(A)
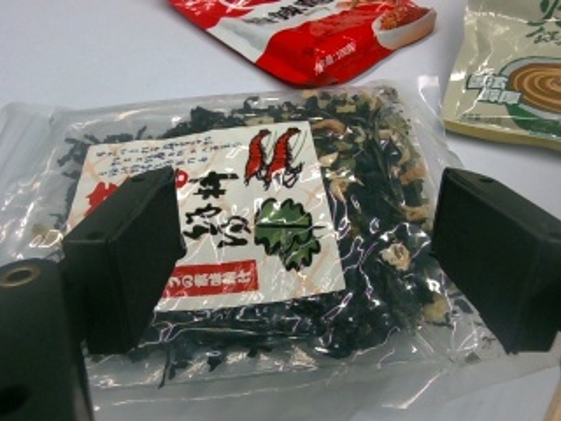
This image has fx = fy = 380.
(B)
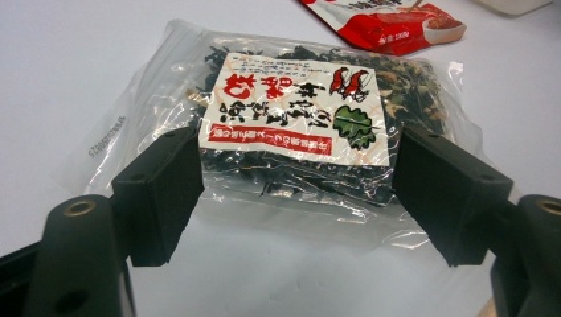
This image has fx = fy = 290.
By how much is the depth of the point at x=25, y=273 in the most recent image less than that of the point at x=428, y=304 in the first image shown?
9.1 centimetres
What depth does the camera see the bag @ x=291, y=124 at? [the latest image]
18.9 centimetres
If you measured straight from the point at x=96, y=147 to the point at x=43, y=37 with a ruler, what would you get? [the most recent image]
15.4 centimetres
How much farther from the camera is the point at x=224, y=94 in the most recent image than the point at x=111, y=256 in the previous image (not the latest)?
13.1 centimetres
